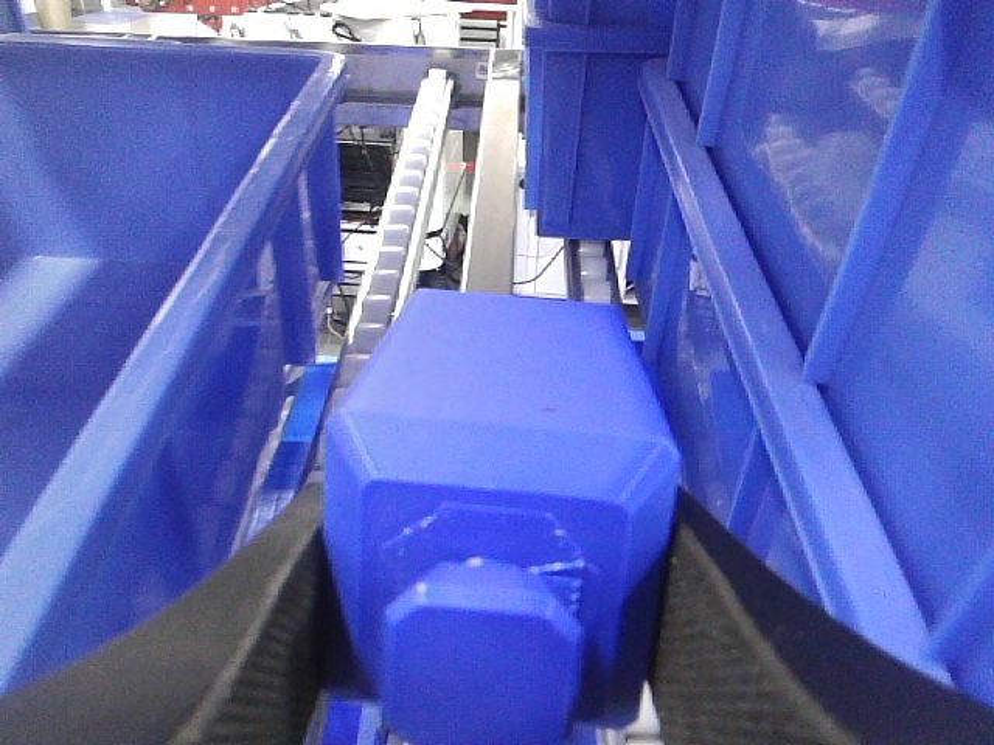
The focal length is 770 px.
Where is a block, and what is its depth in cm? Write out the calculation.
Pixel: (497, 421)
Opposite edges: (323, 514), (674, 524)
Apparent span = sqrt((674 - 323)^2 + (524 - 514)^2) = 351 px
Actual span ≈ 4.5 cm
Depth = focal length * actual span / apparent span = 770 * 4.5 / 351 = 9.9 cm
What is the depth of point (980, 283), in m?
0.20
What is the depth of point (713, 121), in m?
0.42
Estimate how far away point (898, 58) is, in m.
0.24
